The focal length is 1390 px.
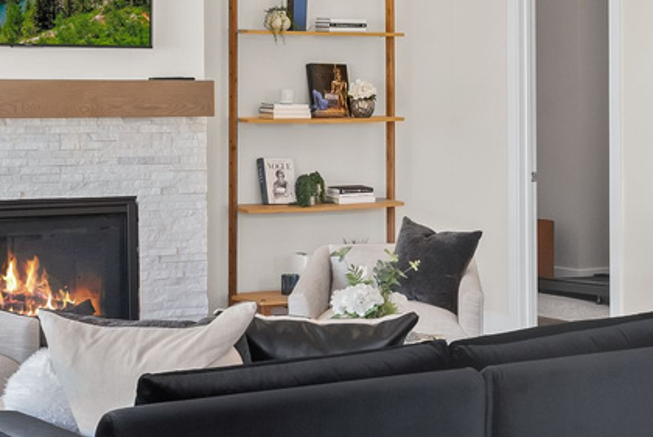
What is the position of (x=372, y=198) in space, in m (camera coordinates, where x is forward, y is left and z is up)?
(7.60, -0.25, 0.11)

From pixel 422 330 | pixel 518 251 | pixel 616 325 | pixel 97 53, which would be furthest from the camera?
pixel 518 251

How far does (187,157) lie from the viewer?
21.6 feet

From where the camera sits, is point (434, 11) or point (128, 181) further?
point (434, 11)

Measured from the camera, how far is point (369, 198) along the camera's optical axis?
760cm

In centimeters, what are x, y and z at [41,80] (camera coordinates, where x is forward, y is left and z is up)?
(626, 125, 61)

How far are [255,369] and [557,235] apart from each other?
690 centimetres

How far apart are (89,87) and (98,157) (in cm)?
33

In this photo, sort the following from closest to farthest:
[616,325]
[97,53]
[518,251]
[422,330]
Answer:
[616,325] < [422,330] < [97,53] < [518,251]

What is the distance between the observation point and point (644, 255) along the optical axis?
22.3ft

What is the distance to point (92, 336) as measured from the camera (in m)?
3.08

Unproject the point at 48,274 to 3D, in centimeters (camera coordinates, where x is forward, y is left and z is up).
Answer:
(647, 124, -25)

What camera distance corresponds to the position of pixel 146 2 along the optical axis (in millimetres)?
6532

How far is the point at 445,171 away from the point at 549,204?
1851 mm

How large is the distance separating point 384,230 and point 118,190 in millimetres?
1814

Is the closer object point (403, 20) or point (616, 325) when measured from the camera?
point (616, 325)

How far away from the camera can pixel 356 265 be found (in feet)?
18.0

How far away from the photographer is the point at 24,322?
4985mm

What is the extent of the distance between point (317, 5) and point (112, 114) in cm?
168

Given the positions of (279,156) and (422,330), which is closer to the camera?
(422,330)

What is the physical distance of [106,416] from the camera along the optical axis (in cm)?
263

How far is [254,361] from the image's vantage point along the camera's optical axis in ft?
10.5

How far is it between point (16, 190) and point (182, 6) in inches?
45.7
